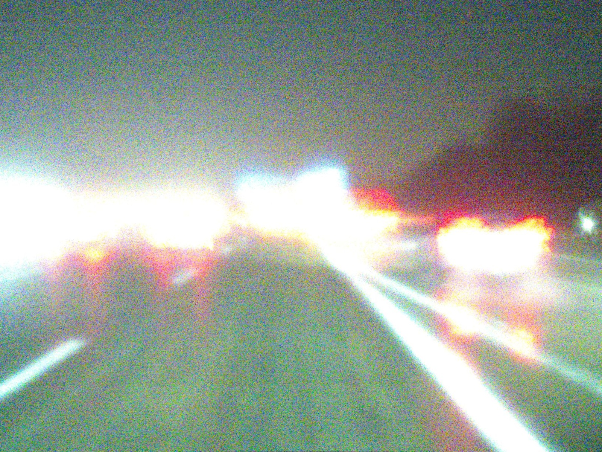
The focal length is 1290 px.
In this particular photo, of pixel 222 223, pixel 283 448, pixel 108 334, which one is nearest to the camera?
pixel 283 448

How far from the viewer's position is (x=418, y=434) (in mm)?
8336

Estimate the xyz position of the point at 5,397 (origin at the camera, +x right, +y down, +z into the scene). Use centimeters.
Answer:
(-235, 136, 1028)

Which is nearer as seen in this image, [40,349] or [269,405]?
[269,405]

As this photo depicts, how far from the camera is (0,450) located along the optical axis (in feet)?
25.8

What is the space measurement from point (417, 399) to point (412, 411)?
28.8 inches

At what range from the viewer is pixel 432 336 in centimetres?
1454

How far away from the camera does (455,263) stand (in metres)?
24.2

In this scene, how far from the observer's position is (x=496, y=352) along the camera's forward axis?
12742mm

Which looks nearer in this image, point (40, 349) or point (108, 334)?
point (40, 349)

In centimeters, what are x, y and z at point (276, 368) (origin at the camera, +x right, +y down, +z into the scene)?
(-22, 127, 1161)

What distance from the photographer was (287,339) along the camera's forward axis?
14.5 meters

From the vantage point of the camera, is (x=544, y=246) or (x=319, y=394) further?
(x=544, y=246)

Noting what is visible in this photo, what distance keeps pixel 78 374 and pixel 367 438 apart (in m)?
3.95

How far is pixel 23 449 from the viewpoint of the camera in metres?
7.87

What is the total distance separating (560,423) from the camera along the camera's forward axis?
878 centimetres

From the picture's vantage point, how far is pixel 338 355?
506 inches

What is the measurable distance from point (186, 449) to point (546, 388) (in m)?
3.74

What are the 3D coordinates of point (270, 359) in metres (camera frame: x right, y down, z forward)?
(-0.30, 1.28, 12.48)

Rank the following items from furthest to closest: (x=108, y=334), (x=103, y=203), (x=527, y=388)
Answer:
1. (x=103, y=203)
2. (x=108, y=334)
3. (x=527, y=388)

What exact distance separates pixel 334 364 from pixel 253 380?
1224 mm

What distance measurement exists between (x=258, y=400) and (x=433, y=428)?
67.1 inches

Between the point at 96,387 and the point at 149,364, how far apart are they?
4.87 ft
